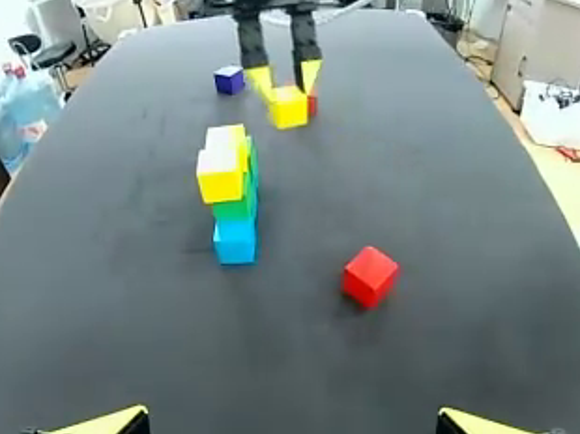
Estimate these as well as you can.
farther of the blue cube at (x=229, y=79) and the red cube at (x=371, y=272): the blue cube
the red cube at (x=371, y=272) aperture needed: 3.6 cm
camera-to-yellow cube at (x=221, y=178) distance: 28.1 cm
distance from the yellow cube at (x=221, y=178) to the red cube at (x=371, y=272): 13.1 cm
